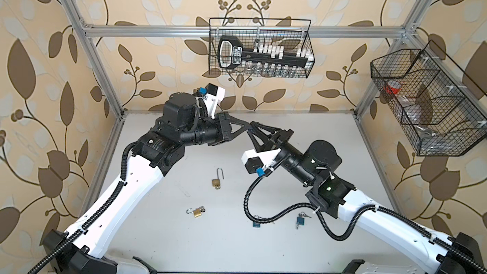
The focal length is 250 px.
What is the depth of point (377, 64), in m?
0.87
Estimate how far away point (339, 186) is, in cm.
56.1
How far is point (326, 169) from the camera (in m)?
0.52
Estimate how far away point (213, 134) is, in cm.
58.2
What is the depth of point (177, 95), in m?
0.52
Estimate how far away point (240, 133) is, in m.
0.63
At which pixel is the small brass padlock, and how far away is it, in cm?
(197, 212), 90.6 cm
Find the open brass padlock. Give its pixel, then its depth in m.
(216, 183), 0.984 m
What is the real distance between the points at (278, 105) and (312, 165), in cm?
73.4
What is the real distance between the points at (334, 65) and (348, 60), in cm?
5.6
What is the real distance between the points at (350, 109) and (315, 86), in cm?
26.1
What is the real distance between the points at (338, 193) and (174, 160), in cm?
36.1
